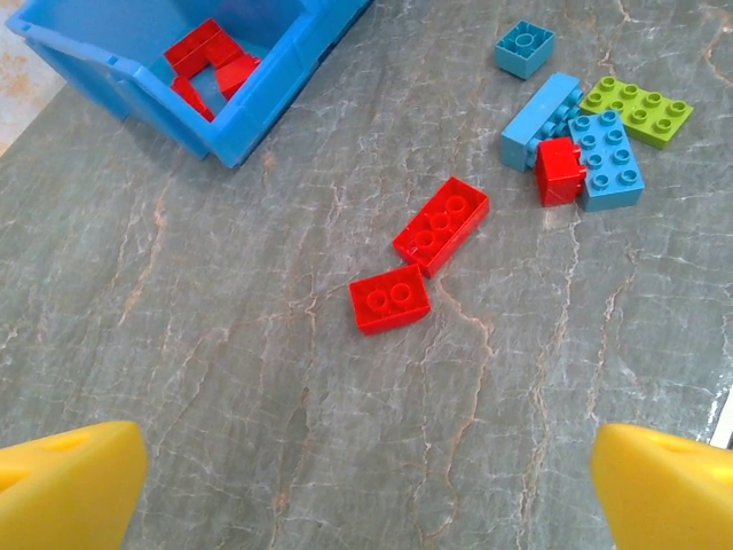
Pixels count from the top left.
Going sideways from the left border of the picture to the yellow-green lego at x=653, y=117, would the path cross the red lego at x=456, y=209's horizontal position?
yes

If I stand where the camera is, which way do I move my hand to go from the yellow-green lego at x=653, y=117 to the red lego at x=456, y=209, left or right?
left

